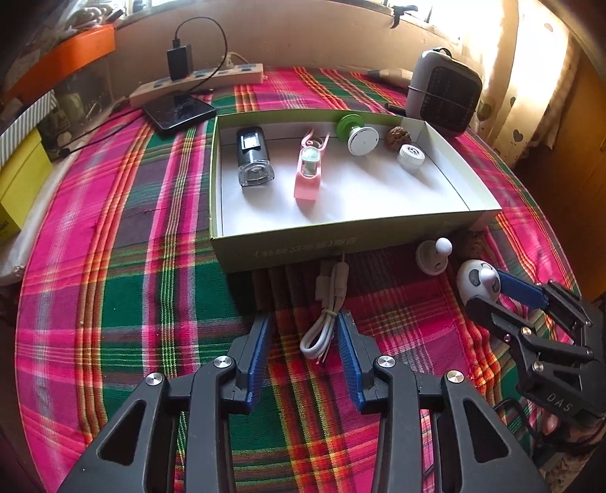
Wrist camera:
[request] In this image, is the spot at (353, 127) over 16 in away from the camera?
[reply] No.
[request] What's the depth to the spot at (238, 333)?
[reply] 4.7 in or so.
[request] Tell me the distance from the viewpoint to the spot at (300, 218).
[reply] About 6.4 in.
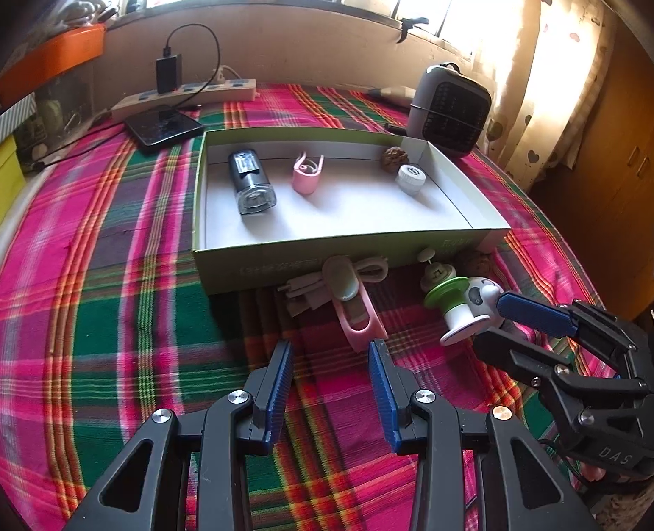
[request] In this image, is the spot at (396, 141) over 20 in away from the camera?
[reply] No.
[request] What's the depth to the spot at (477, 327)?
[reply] 5.0 in or so.
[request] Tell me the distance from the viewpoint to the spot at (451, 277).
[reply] About 5.9 in.
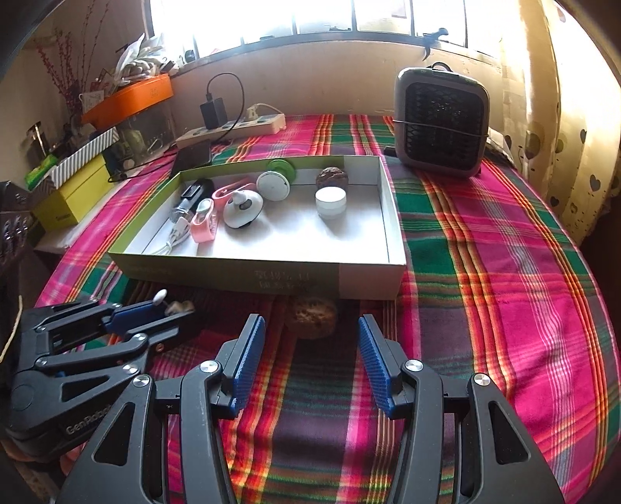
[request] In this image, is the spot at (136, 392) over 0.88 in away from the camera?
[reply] Yes.
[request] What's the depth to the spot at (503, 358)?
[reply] 4.1 in or so.
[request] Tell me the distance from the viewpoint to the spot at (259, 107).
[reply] About 17.9 in.
